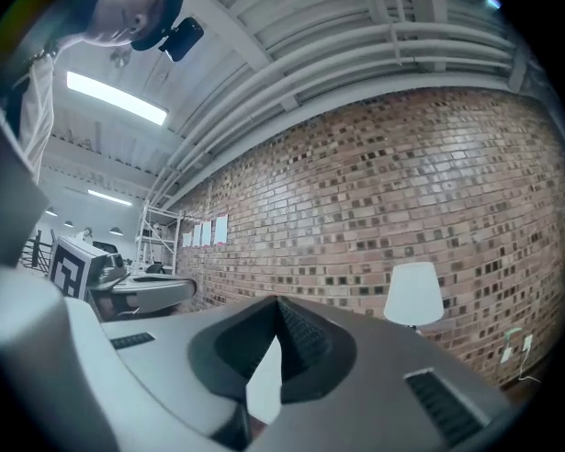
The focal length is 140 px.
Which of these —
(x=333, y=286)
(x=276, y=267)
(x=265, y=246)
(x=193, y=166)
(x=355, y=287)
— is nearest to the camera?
(x=355, y=287)

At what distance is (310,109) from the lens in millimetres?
1051

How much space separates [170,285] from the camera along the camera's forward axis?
4.89 inches

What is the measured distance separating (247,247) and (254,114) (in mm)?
1245

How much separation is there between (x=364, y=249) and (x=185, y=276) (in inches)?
80.32

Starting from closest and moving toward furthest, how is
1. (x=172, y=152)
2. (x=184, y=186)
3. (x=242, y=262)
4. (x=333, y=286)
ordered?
1. (x=333, y=286)
2. (x=242, y=262)
3. (x=172, y=152)
4. (x=184, y=186)

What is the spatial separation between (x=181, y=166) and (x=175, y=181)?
479mm

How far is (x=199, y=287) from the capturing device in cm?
134.0

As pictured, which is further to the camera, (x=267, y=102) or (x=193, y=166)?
(x=193, y=166)

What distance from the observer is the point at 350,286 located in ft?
2.195

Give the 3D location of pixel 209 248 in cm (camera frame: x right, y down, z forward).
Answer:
(-78.8, 24.5, 136.7)

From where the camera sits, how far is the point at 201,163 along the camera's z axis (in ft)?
6.024

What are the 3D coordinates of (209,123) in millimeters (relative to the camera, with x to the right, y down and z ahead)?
(-923, -1316, 1394)

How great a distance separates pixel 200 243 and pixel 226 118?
4.622 ft

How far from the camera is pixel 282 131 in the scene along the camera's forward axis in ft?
3.832

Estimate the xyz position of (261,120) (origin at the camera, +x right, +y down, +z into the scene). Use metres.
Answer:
(-0.266, -1.368, 1.520)

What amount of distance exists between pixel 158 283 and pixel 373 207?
874 millimetres

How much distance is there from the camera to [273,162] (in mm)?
1139

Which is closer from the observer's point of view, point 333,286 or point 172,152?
point 333,286

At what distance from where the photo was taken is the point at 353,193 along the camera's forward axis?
757 mm

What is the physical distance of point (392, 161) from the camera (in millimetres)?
653

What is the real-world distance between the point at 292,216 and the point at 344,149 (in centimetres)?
59.1

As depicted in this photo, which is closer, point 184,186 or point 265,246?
point 265,246
